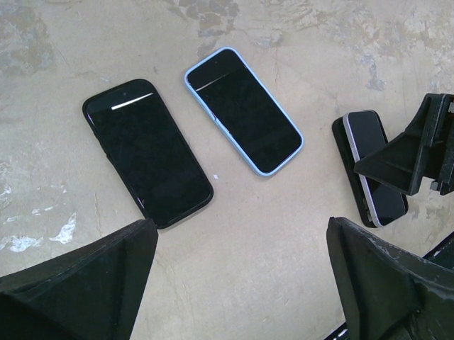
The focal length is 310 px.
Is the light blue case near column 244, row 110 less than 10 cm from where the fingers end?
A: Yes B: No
B
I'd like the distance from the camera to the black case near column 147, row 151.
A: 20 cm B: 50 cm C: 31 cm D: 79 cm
C
